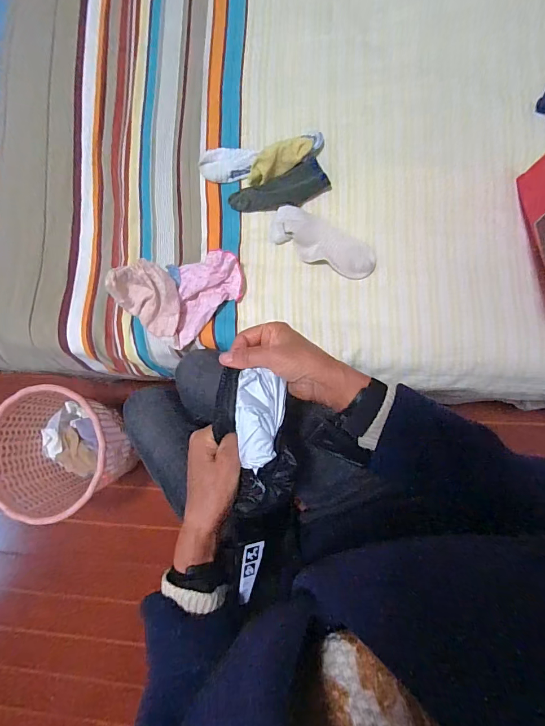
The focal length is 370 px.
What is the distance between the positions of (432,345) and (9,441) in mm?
864

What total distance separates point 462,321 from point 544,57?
40.3 cm

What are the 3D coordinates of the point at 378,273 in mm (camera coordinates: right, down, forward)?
(159, -134, 556)

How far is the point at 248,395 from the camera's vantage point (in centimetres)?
36.8

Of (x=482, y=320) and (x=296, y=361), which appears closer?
(x=296, y=361)

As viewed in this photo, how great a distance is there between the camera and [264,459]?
0.36 m

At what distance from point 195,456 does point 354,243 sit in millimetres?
396

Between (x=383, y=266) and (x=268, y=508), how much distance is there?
15.14 inches

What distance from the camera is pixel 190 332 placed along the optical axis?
0.56 meters

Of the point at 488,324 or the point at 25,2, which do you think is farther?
the point at 25,2

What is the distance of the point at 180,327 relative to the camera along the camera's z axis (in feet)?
1.85

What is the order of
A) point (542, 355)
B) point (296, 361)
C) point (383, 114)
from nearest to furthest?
point (296, 361) < point (542, 355) < point (383, 114)

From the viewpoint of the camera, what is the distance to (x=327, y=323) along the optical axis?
558mm

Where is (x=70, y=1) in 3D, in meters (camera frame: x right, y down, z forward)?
(-0.342, -0.612, 0.627)

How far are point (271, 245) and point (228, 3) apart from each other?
1.361ft

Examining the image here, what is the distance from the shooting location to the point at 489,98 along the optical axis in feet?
1.79

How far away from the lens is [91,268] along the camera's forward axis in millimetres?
632

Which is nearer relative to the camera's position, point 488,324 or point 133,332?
point 488,324

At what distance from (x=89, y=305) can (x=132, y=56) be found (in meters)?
0.43

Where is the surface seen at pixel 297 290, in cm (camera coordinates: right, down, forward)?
(3.9, -11.3, 57.4)

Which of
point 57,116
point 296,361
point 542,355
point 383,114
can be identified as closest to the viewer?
point 296,361

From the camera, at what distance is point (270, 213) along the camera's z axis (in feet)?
1.94

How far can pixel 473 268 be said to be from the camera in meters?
0.54
